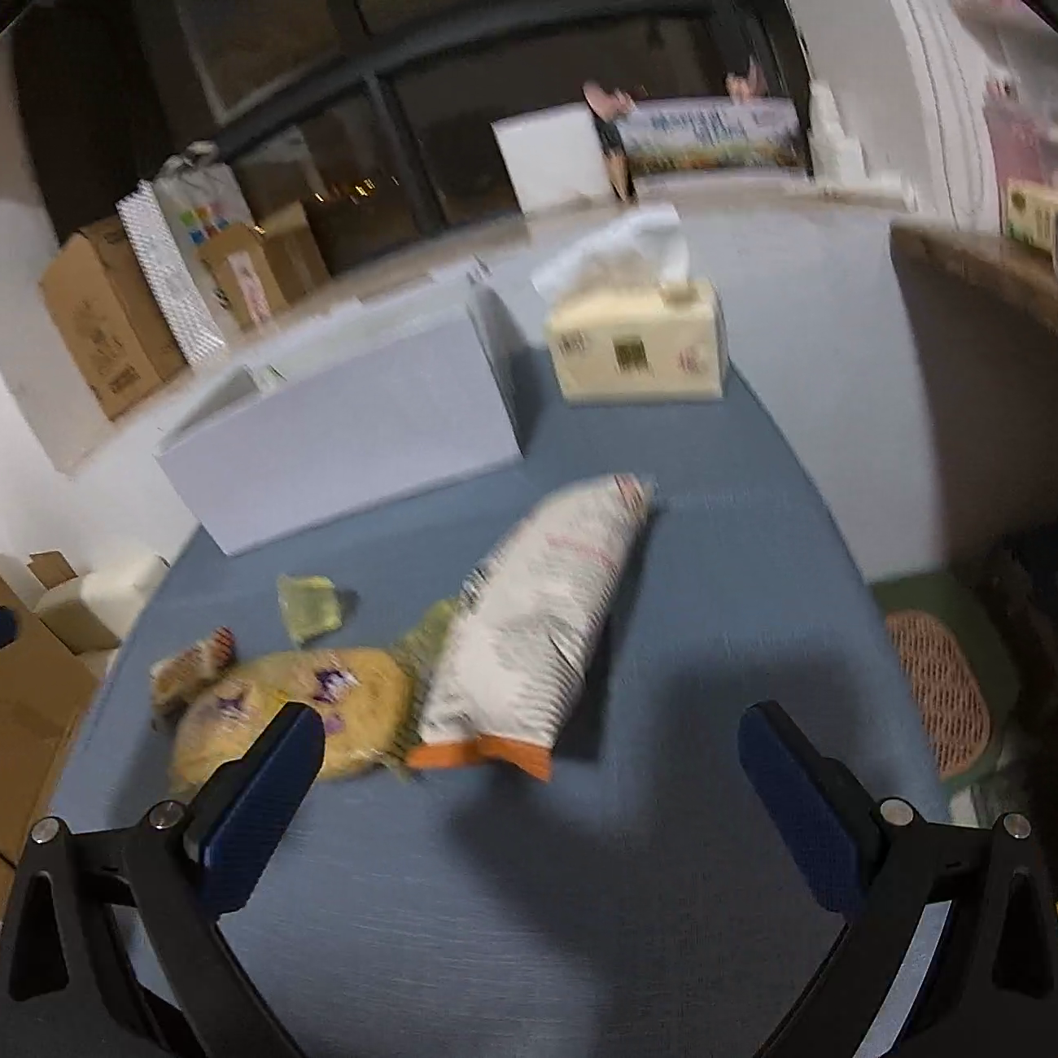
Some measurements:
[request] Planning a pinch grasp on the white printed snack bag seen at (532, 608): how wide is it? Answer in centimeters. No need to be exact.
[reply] 6 cm
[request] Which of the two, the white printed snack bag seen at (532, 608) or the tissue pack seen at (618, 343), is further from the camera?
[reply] the tissue pack
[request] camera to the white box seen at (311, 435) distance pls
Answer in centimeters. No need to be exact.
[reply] 33 cm
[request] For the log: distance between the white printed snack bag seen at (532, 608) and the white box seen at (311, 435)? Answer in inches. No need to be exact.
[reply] 9 in
